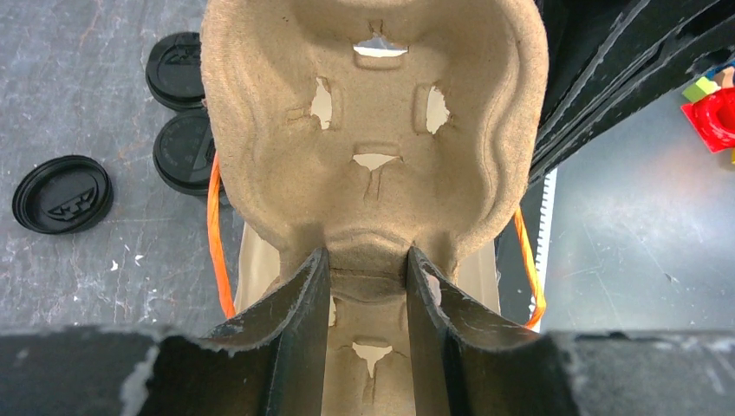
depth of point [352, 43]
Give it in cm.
13.6

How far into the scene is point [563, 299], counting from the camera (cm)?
46.4

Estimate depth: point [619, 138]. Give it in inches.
21.9

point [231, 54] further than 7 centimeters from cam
yep

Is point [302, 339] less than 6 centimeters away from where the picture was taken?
nope

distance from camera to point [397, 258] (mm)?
140

